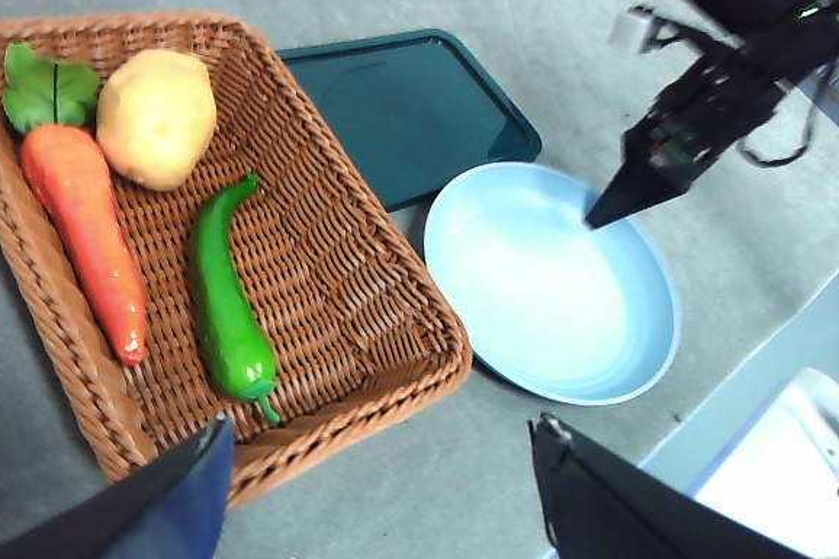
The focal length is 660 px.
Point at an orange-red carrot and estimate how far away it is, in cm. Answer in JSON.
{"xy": [84, 233], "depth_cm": 32.6}
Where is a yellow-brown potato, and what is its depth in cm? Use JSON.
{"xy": [157, 118], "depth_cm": 35.2}
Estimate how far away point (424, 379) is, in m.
0.339
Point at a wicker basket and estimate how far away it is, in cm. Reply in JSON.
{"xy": [333, 246], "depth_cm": 40.0}
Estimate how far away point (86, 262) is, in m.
0.321
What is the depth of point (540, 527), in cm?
38.4
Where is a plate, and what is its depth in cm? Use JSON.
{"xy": [550, 291], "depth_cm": 49.1}
